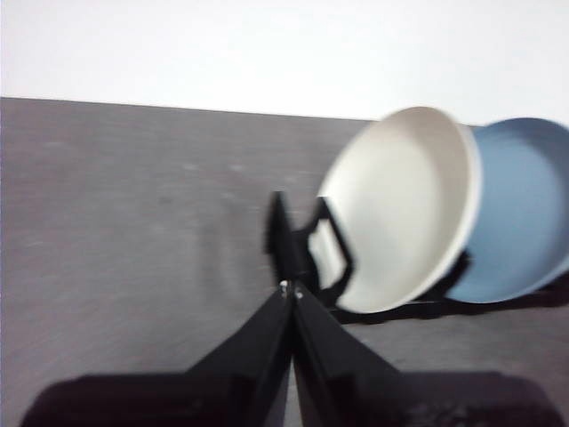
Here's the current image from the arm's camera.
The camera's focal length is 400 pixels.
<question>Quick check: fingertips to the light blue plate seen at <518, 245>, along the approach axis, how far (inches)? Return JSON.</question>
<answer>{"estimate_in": 9.8}</answer>
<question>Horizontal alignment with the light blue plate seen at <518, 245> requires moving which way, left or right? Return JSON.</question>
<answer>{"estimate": "right"}</answer>
